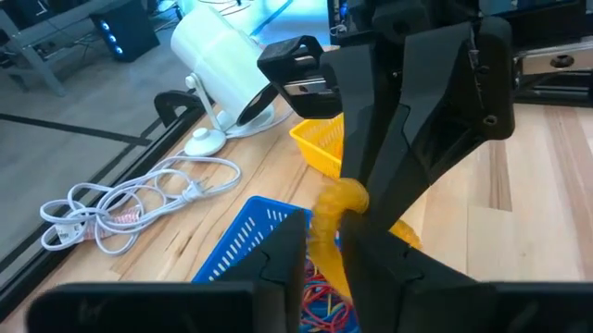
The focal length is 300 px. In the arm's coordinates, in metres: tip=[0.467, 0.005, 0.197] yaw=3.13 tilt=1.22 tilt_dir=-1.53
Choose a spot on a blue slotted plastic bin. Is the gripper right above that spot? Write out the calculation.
Blue slotted plastic bin: at (264, 212)
Spot straight below the gripper: (326, 221)
Error right in the picture ≈ -0.070 m
Error up in the picture ≈ 0.144 m
Picture right, in the arm's axes = (cos(yaw), sin(yaw)) = (cos(3.13), sin(3.13)) = (-1.000, 0.012)
Picture up, in the arm's axes = (-sin(yaw), cos(yaw)) = (-0.012, -1.000)
Move = error right * picture right + error up * picture up = -0.070 * (-1.000, 0.012) + 0.144 * (-0.012, -1.000) = (0.068, -0.145) m
Goal = tip + move = (0.467, 0.005) + (0.068, -0.145) = (0.535, -0.140) m
Length of the move = sqrt(0.068^2 + (-0.145)^2) = 0.160 m
Lined up (within 0.02 m)? 0.160 >= 0.02, so no
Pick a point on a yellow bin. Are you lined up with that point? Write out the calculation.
Yellow bin: at (318, 134)
Spot straight below the gripper: (326, 221)
Error right in the picture ≈ -0.005 m
Error up in the picture ≈ 0.281 m
Picture right, in the arm's axes = (cos(yaw), sin(yaw)) = (cos(3.13), sin(3.13)) = (-1.000, 0.012)
Picture up, in the arm's axes = (-sin(yaw), cos(yaw)) = (-0.012, -1.000)
Move = error right * picture right + error up * picture up = -0.005 * (-1.000, 0.012) + 0.281 * (-0.012, -1.000) = (0.002, -0.281) m
Goal = tip + move = (0.467, 0.005) + (0.002, -0.281) = (0.469, -0.276) m
Length of the move = sqrt(0.002^2 + (-0.281)^2) = 0.281 m
Lined up (within 0.02 m)? 0.281 >= 0.02, so no
